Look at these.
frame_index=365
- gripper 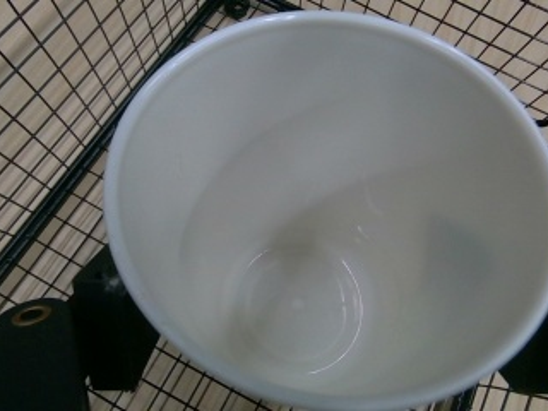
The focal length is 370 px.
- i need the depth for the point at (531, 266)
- 0.05 m
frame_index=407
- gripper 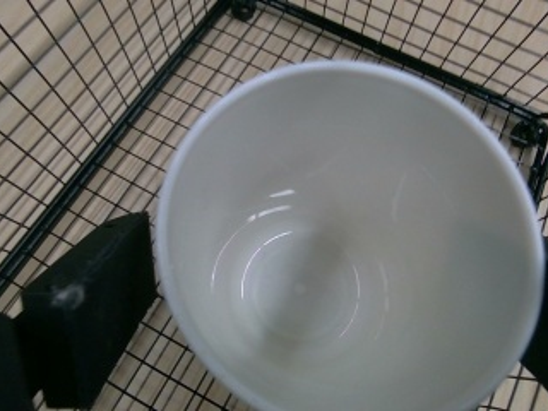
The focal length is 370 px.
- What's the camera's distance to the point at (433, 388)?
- 0.07 m
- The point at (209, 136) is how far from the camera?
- 0.08 m
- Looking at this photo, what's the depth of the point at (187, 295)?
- 0.07 m
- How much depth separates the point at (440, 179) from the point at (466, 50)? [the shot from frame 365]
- 0.16 m
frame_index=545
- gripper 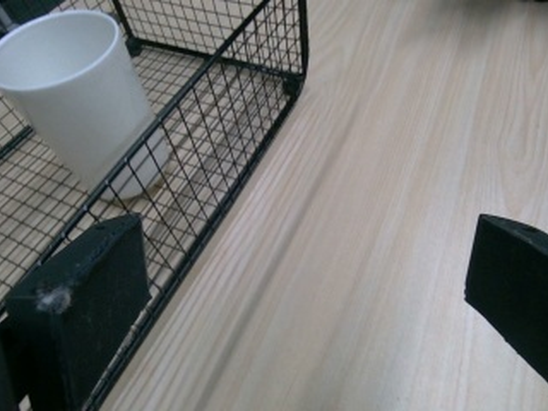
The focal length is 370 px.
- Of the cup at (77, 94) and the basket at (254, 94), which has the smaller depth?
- the cup
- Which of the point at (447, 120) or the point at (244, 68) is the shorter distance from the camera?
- the point at (447, 120)
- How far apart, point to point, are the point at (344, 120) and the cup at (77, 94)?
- 0.20 m
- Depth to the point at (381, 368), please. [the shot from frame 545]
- 0.20 m
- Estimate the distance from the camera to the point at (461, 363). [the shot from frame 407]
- 0.07 m
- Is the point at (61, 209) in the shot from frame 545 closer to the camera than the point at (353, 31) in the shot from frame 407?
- nope
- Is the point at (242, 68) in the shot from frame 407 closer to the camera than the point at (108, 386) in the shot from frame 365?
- nope
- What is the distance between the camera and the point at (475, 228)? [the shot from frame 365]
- 0.07 m
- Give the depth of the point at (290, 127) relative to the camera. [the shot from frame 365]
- 0.08 m
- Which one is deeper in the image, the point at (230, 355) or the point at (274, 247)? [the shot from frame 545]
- the point at (274, 247)
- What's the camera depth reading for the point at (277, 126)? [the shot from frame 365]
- 0.08 m
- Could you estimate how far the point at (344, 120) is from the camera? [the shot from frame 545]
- 0.31 m
